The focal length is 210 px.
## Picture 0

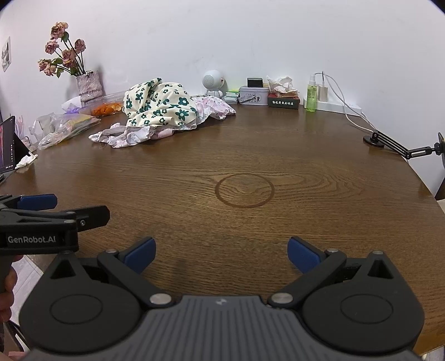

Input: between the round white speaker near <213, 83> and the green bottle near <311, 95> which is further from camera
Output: Farther: the round white speaker
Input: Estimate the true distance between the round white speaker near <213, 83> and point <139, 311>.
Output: Best guess: 30.0 in.
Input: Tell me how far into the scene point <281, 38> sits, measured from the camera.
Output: That's 22.7 in.
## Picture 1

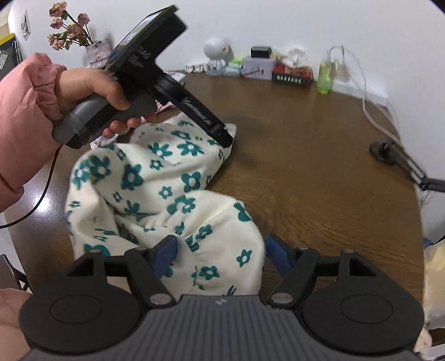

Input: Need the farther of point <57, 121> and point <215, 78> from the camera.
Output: The farther one is point <215, 78>.
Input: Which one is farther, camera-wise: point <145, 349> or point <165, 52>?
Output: Point <165, 52> is further.
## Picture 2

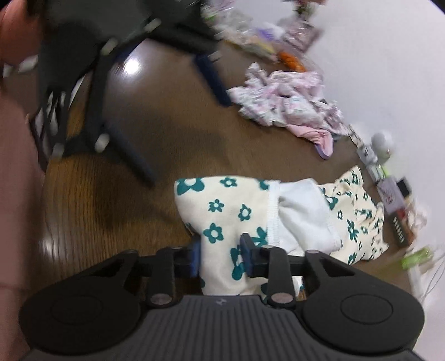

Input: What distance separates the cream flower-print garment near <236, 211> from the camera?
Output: Roughly 6.0 in.
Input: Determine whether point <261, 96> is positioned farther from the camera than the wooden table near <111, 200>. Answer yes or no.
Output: Yes.
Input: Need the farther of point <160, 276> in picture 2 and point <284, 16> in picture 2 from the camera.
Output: That's point <284, 16> in picture 2.
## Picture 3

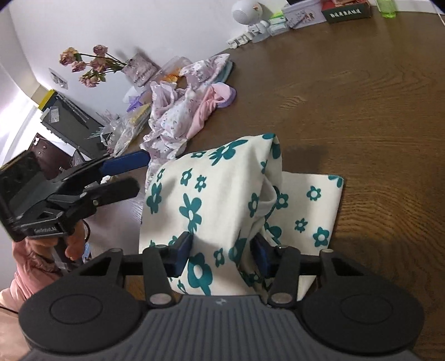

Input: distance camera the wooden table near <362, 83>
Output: 7.2 in.
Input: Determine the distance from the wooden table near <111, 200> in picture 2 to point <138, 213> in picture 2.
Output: The distance is about 1.0 in.
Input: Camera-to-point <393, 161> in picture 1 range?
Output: 10.2 in or so.
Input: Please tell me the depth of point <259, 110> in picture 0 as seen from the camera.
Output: Roughly 24.6 in from the viewpoint.
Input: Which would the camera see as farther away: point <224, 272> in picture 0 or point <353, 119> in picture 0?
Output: point <353, 119> in picture 0
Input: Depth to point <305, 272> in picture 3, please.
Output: Approximately 3.4 in.
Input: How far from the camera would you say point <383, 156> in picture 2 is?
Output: I'd estimate 20.0 in.
